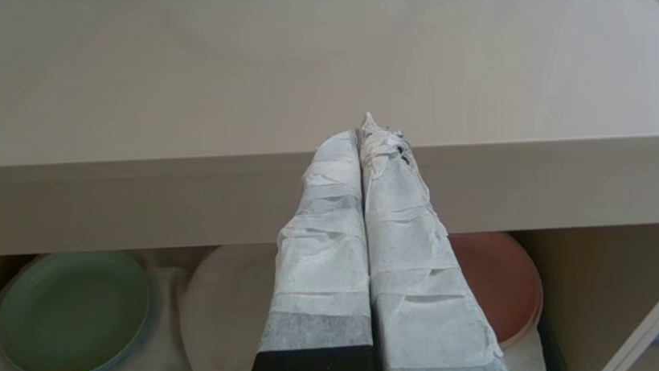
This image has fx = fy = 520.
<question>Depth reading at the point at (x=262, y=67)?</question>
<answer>0.371 m</answer>
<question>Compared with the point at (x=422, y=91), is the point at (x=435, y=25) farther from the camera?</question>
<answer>Yes</answer>
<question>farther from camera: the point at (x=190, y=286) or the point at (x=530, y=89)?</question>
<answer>The point at (x=190, y=286)</answer>
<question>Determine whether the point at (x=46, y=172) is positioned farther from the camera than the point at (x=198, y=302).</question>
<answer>No</answer>
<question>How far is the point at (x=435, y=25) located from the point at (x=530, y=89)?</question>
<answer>0.102 m</answer>
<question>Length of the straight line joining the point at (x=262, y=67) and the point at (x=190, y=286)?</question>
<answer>0.440 m</answer>
